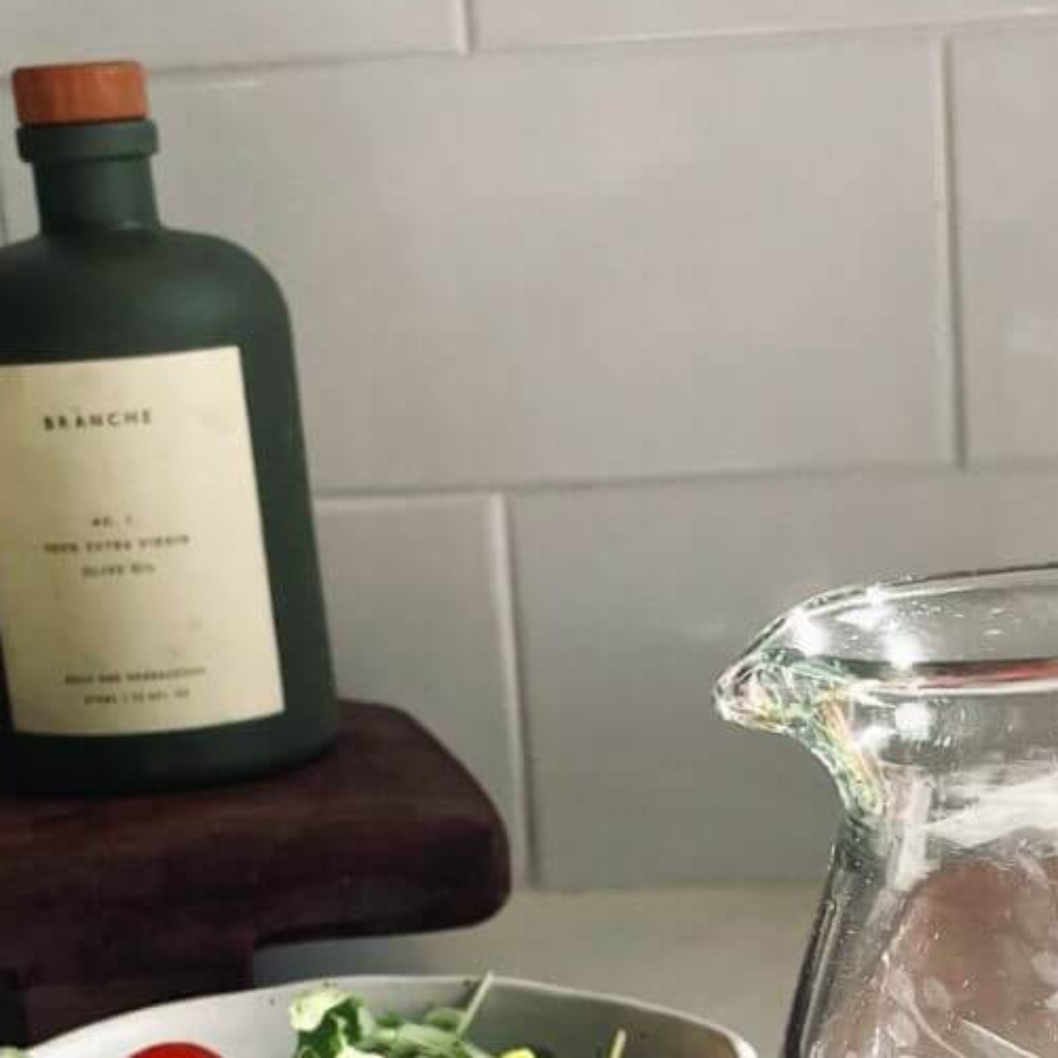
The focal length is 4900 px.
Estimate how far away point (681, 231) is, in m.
1.24
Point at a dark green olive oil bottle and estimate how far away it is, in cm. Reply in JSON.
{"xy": [134, 471], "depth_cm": 112.9}
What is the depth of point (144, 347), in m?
1.12
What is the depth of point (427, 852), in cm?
111.3
